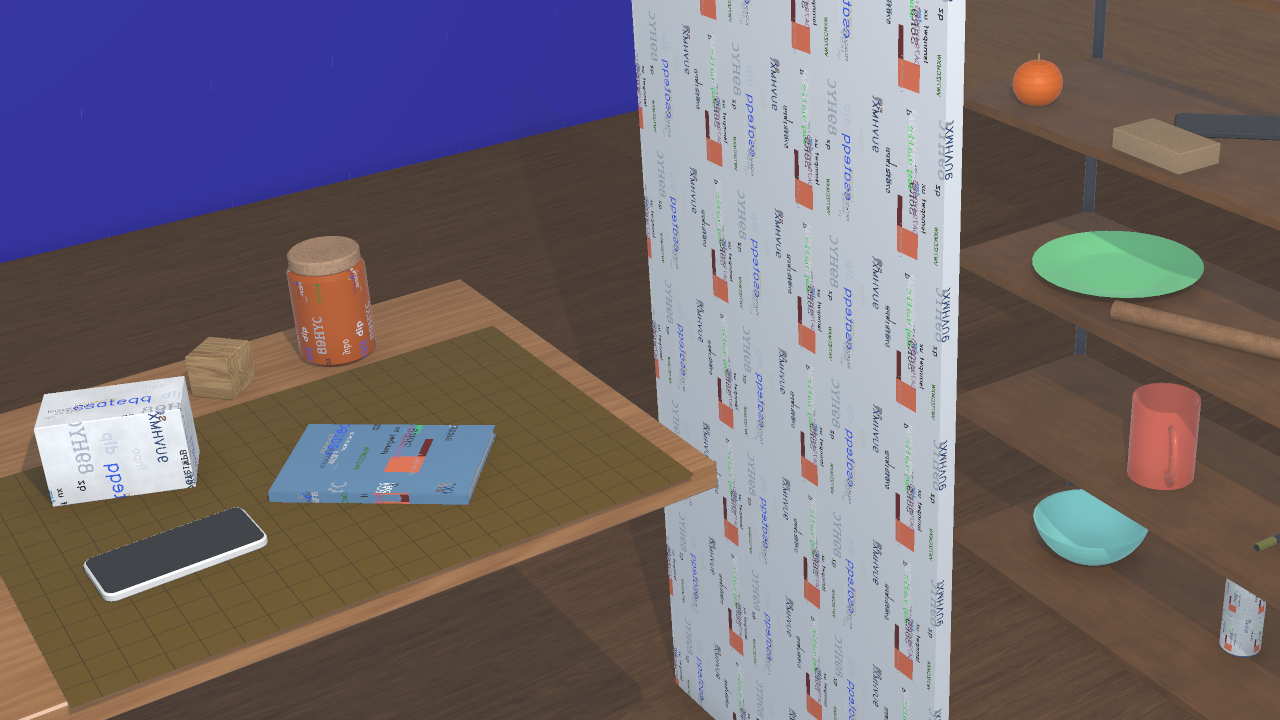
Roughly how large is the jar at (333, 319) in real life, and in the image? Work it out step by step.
Actual size ~ 13.0 cm
Edges: (321, 237), (340, 365)
Size in the image = sqrt((340 - 321)**2 + (365 - 237)**2) = 129 px
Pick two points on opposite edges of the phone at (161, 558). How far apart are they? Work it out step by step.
Actual size ~ 14.0 cm
Edges: (93, 583), (256, 524)
Size in the image = sqrt((256 - 93)**2 + (583 - 524)**2) = 173 px
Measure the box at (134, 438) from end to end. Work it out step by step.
Actual size ~ 13.3 cm
Edges: (39, 451), (194, 430)
Size in the image = sqrt((194 - 39)**2 + (451 - 430)**2) = 156 px
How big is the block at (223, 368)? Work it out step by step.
Actual size ~ 6.4 cm
Edges: (187, 368), (253, 368)
Size in the image = 253 - 187 = 66 px
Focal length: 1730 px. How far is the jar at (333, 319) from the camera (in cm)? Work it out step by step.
Depth = focal length * actual size / size in the image = 1730 * 13.0 / 129 = 174.3 cm
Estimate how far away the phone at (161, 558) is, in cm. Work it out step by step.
Depth = focal length * actual size / size in the image = 1730 * 14.0 / 173 = 140.0 cm
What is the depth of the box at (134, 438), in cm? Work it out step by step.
Depth = focal length * actual size / size in the image = 1730 * 13.3 / 156 = 147.5 cm
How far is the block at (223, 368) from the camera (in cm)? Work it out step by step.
Depth = focal length * actual size / size in the image = 1730 * 6.4 / 66 = 167.8 cm
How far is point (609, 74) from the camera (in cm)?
448.2
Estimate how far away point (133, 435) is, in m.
1.523
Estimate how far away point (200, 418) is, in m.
1.675
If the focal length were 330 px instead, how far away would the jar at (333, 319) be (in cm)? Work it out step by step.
Depth = focal length * actual size / size in the image = 330 * 13.0 / 129 = 33.3 cm
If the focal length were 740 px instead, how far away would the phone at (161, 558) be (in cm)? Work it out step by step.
Depth = focal length * actual size / size in the image = 740 * 14.0 / 173 = 59.9 cm
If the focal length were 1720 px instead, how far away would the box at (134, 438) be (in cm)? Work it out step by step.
Depth = focal length * actual size / size in the image = 1720 * 13.3 / 156 = 146.6 cm
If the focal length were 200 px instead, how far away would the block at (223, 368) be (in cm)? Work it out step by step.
Depth = focal length * actual size / size in the image = 200 * 6.4 / 66 = 19.4 cm
